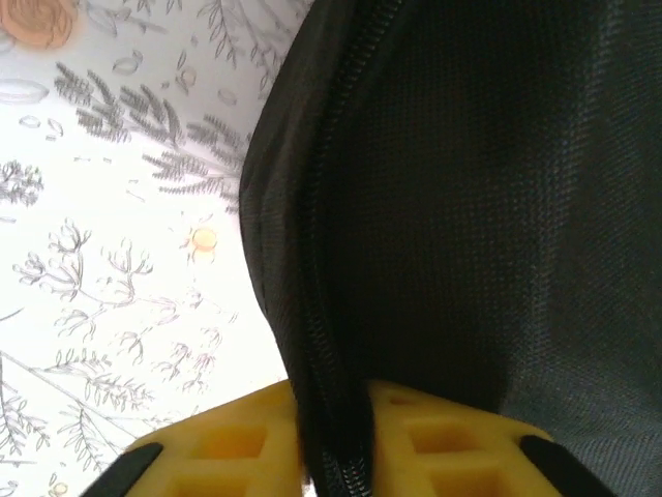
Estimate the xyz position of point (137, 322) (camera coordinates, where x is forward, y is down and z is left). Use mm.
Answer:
(182, 33, 90)

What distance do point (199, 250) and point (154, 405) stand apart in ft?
0.27

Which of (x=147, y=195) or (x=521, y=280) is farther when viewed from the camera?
(x=147, y=195)

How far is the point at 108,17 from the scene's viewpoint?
0.15 meters

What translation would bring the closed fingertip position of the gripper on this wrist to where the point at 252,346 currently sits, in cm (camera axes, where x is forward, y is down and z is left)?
(10.4, 1.3, 4.2)

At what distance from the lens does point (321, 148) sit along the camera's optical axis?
74mm

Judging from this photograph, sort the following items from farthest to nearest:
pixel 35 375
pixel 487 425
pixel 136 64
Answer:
pixel 35 375
pixel 136 64
pixel 487 425

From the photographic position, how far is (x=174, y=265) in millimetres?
180

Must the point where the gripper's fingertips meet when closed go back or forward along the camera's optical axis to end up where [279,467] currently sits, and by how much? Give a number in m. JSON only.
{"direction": "back", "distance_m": 0.036}

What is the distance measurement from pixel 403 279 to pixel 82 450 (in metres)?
0.20

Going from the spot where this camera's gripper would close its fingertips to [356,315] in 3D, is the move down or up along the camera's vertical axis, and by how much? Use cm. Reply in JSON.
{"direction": "up", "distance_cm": 2.1}

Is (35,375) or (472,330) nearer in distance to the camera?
(472,330)

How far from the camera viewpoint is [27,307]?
170mm

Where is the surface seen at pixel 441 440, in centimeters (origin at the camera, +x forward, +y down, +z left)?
(7.3, 3.5, -1.9)

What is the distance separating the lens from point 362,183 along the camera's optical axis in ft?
0.25

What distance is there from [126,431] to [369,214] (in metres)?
0.18

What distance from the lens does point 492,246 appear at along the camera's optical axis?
0.238ft

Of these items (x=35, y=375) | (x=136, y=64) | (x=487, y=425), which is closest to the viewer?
(x=487, y=425)

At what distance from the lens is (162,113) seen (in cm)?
16.4

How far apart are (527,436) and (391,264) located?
0.120 ft

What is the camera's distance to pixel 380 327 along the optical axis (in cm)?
8.3

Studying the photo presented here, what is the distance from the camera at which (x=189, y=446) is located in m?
0.06

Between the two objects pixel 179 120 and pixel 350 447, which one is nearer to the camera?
pixel 350 447

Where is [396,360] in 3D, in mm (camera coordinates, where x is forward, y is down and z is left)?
(85, 24, -13)

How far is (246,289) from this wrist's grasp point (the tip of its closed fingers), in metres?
0.11

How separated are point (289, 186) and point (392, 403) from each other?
0.04 m

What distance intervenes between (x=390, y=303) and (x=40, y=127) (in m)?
0.16
